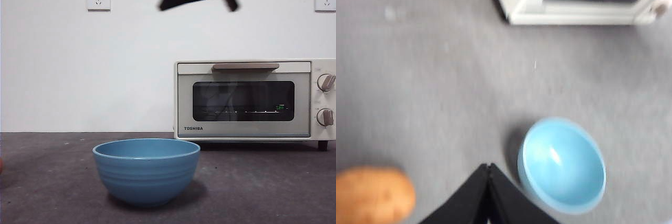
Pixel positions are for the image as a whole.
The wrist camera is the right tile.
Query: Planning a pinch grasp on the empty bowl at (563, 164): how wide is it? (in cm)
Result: 12.1 centimeters.
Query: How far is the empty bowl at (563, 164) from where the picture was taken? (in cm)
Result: 44.9 centimeters.
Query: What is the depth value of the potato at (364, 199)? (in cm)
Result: 29.4 centimeters.
